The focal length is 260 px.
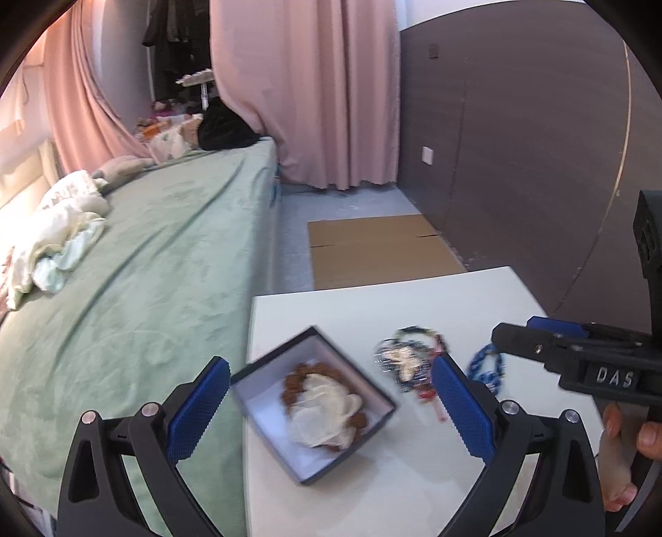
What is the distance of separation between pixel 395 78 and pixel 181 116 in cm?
158.4

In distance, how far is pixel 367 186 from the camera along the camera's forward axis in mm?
1774

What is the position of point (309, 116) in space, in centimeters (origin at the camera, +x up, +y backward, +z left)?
(101.0, -130.5, 13.4)

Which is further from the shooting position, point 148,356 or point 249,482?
point 148,356

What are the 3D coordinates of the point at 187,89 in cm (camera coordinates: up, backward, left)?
(180.0, -155.0, 133.6)

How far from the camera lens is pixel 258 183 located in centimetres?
75.2

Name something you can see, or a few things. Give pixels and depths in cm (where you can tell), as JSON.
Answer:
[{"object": "brown bead bracelet", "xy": [292, 378]}, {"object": "white table", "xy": [414, 302], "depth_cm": 35.2}, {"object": "dark wall", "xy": [518, 145], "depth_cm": 58.7}, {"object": "open dark box", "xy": [311, 407], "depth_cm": 21.7}, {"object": "green blanket", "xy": [166, 257], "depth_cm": 46.4}]

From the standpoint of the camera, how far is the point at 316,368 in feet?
0.830

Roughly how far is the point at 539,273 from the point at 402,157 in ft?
4.098

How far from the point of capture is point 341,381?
0.236 m

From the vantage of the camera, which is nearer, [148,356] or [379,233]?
[148,356]

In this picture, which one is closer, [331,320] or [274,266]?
[331,320]

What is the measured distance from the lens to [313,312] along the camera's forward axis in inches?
13.59

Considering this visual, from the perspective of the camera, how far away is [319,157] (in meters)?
1.488

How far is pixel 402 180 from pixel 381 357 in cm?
163.2

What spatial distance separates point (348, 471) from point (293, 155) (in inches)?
66.55

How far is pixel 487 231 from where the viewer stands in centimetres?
87.8

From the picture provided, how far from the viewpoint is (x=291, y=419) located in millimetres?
208
